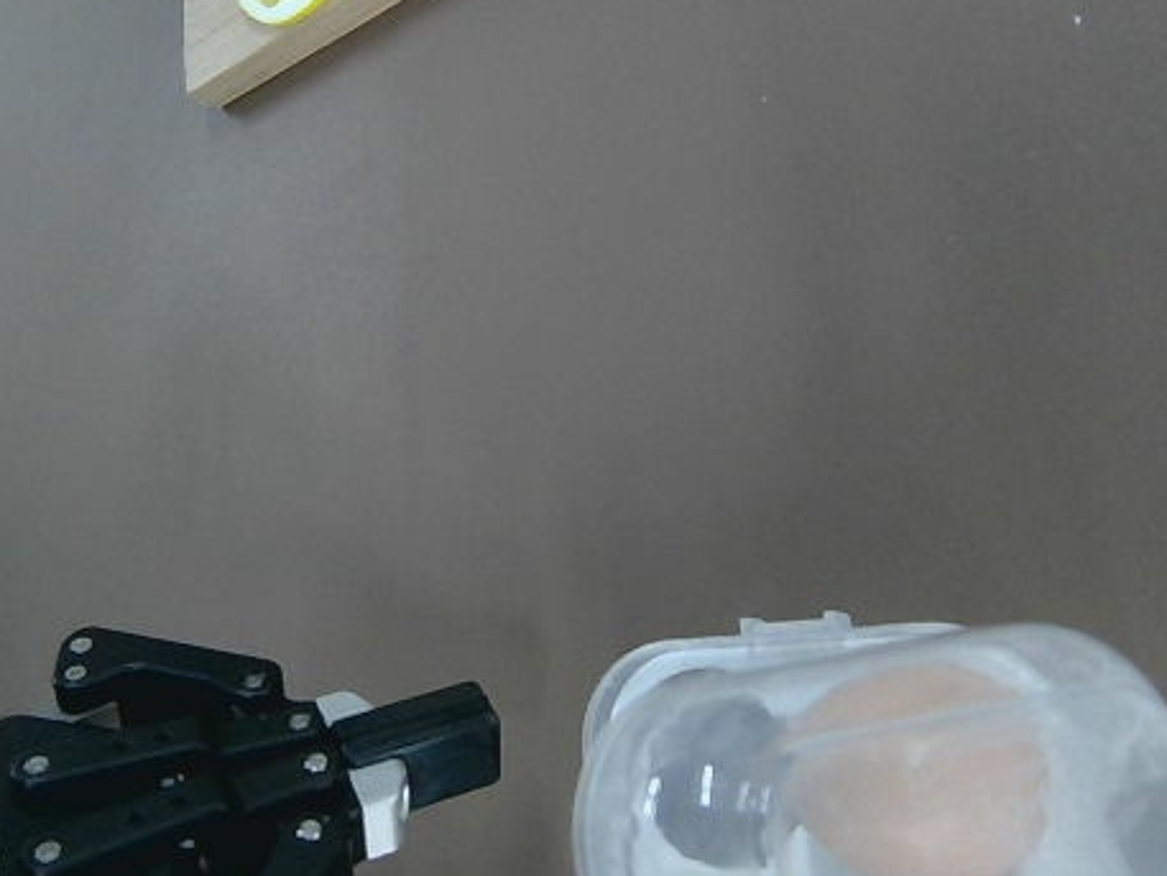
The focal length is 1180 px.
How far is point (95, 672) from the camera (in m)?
0.256
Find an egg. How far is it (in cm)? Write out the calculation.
Pixel: (925, 808)
Endpoints: (792, 778), (1045, 778)
Size in the image = 1045 − 792 = 253 px
True size ≈ 4.3 cm
Distance from the camera = focal length × true size ÷ size in the image = 1180 × 4.3 ÷ 253 = 20.1 cm
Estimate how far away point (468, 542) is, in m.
0.349
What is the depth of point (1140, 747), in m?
0.217
